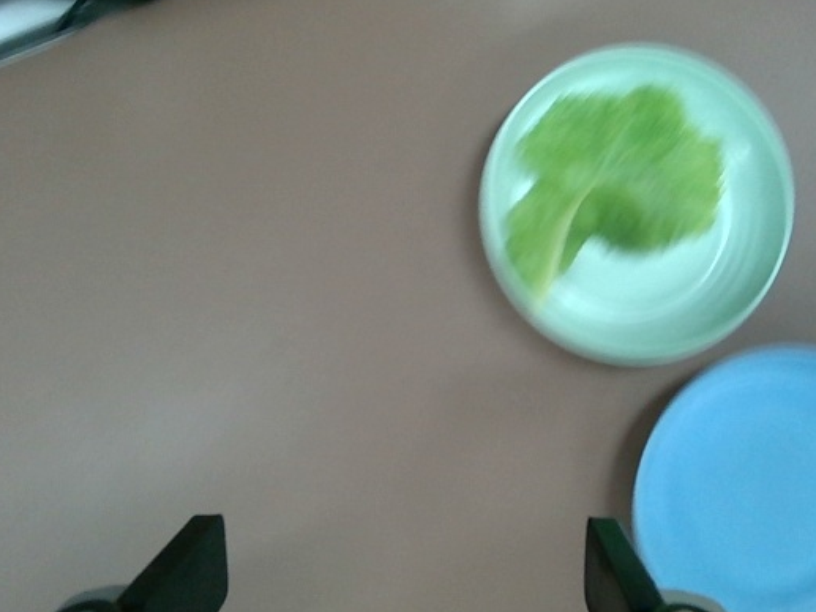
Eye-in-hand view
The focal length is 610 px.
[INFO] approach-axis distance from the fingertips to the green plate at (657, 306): 0.244 m
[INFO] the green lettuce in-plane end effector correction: right by 0.125 m, up by 0.136 m
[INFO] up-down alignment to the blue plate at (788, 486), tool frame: down by 0.069 m
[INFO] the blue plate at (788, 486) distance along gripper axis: 0.234 m
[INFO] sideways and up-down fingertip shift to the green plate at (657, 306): right by 0.151 m, up by 0.050 m
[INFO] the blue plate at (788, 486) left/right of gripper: right
